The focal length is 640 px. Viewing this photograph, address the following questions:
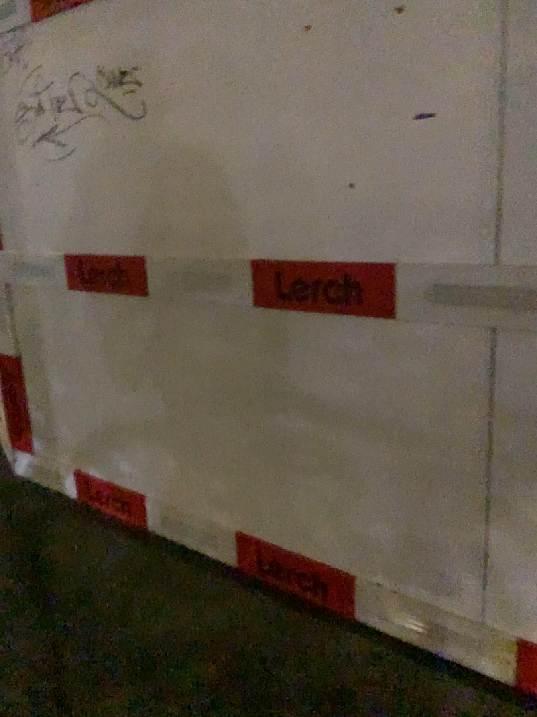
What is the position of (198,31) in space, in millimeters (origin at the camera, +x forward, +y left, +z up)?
(1918, 209, 979)

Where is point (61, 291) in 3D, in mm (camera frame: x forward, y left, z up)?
(2686, 871, 280)

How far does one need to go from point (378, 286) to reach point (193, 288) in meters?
0.73

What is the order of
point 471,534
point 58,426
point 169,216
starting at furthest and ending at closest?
1. point 58,426
2. point 169,216
3. point 471,534

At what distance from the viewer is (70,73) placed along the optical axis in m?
2.36

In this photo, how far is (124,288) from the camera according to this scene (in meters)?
2.43

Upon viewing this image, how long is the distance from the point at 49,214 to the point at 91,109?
0.52 meters

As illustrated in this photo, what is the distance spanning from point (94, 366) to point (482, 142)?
1.79 metres

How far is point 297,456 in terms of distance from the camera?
2085 mm

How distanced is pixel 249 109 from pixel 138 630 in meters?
1.65

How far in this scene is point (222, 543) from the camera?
2.39m

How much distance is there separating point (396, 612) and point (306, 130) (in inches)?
56.5

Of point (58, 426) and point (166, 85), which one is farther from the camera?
point (58, 426)

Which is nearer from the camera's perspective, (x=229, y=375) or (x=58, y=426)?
(x=229, y=375)

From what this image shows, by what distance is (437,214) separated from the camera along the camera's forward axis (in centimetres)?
159

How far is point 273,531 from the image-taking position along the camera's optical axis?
223 cm

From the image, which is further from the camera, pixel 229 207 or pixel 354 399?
pixel 229 207

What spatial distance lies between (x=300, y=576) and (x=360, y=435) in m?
0.59

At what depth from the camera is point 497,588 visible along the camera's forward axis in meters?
1.72

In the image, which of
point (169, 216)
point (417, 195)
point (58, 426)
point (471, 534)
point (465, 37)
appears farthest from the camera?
point (58, 426)

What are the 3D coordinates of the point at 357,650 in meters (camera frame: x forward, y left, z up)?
(1.90, -0.26, -0.87)

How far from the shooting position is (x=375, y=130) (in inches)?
64.7

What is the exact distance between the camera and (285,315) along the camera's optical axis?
1979 mm
